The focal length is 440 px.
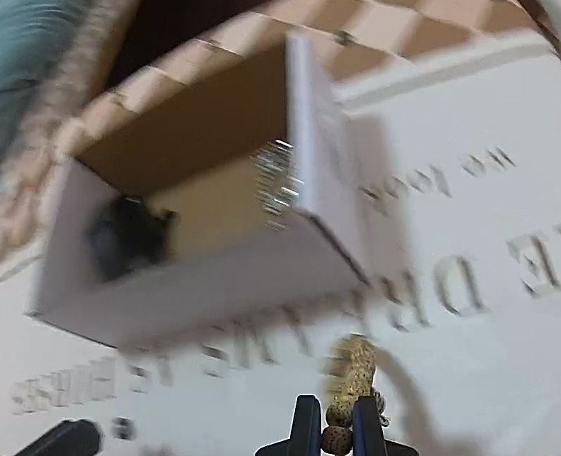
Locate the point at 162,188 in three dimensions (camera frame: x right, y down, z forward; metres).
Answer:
(-0.088, -0.030, 0.316)

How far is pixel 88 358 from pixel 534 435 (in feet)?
0.926

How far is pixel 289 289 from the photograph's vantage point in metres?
0.206

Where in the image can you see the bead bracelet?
[347, 418]

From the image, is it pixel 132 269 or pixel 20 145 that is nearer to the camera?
pixel 132 269

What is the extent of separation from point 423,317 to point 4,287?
0.424 meters

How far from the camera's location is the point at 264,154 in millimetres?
283

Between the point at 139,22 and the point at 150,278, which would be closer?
the point at 150,278

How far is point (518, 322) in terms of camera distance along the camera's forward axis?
0.166 meters

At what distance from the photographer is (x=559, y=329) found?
0.509ft

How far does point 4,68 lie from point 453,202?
631mm

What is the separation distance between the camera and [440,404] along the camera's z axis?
0.165 metres

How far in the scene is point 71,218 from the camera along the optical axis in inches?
10.57

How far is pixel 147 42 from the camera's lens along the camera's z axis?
5.359 ft

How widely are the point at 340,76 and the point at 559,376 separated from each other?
0.766 ft

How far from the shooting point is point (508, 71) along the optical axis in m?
0.231

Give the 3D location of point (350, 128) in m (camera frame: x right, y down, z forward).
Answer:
(0.042, -0.062, 0.263)
